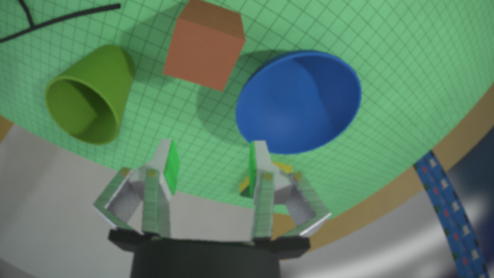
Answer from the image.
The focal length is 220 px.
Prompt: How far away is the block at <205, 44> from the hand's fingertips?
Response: 7.6 cm

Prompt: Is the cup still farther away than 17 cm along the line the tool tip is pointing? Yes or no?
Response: no

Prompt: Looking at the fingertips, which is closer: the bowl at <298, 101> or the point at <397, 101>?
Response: the bowl

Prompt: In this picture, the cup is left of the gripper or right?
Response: left

